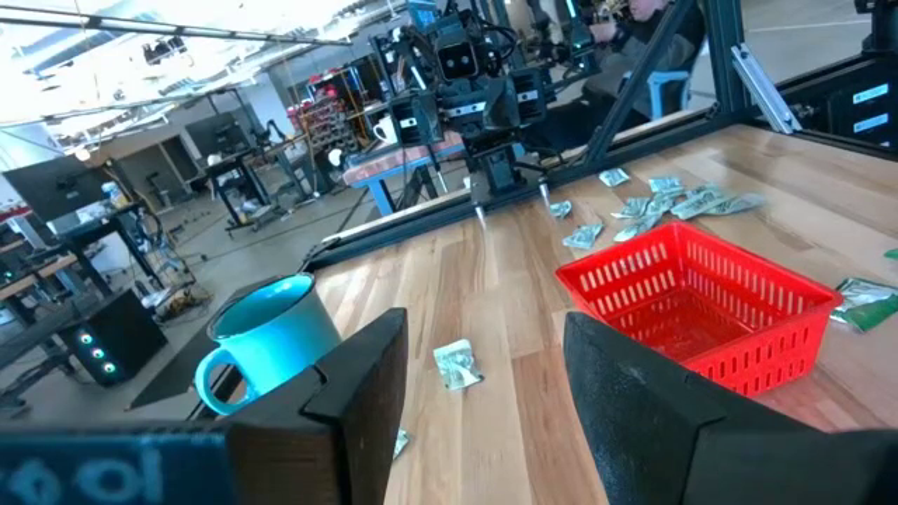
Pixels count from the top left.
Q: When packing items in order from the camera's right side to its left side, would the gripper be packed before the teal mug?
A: yes
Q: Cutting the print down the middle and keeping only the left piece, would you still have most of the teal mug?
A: yes
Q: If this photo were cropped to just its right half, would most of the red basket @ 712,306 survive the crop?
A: yes
